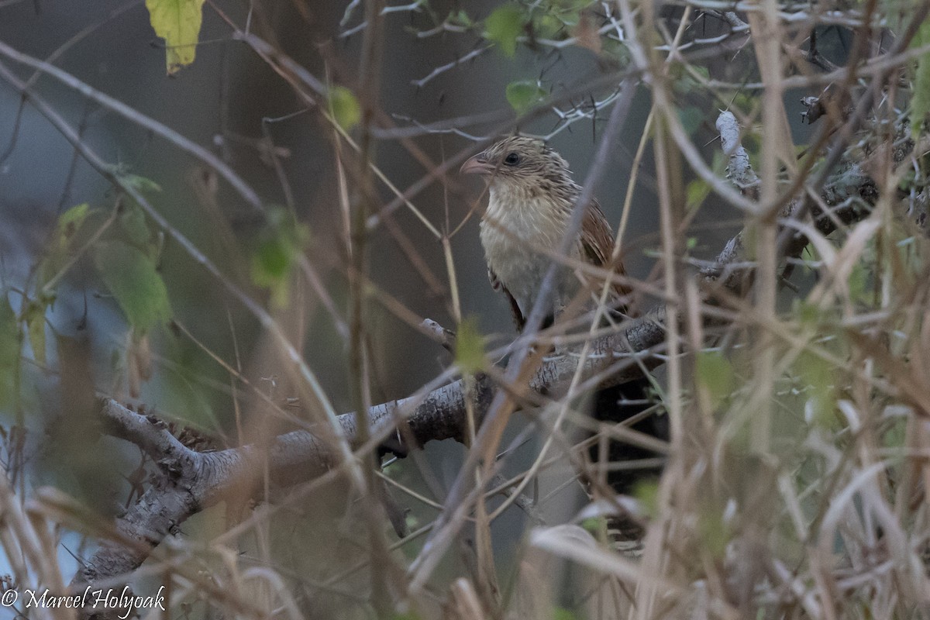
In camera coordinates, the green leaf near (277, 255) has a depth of 65.7 centimeters.
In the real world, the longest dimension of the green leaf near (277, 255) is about 4.5 centimeters.
